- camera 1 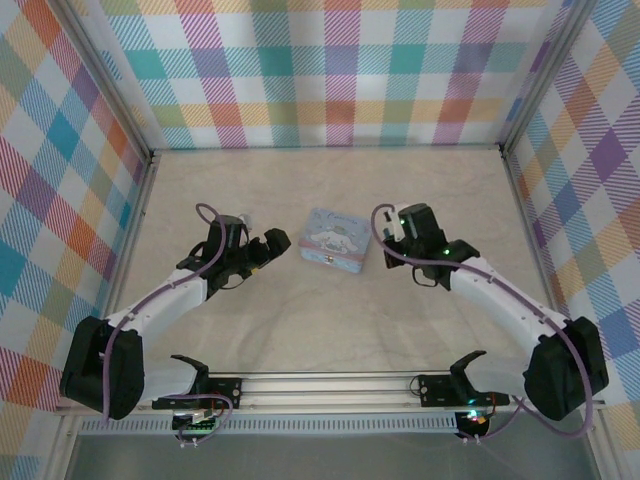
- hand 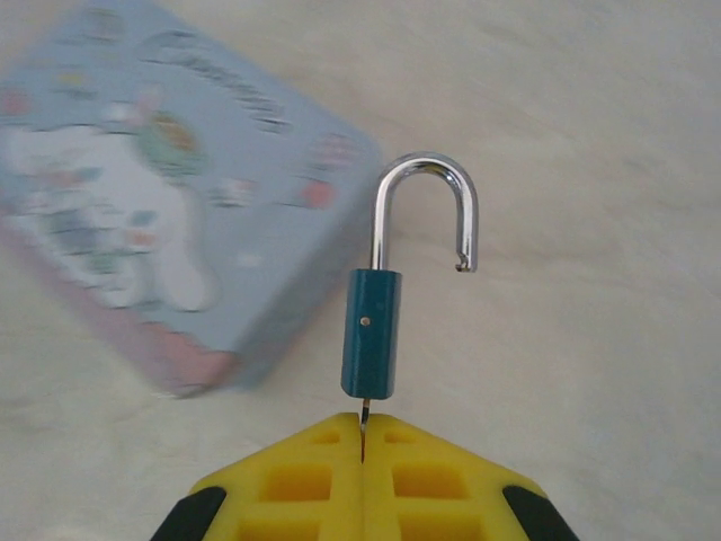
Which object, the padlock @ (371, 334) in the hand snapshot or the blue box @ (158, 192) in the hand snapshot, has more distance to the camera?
The blue box
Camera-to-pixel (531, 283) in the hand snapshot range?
Approx. 239mm
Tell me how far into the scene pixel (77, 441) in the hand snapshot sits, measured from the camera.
Approx. 231mm
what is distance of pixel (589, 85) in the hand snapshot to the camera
Approx. 270mm
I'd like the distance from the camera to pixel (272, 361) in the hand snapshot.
Approx. 224mm
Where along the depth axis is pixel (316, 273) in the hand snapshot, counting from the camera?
Approx. 193mm
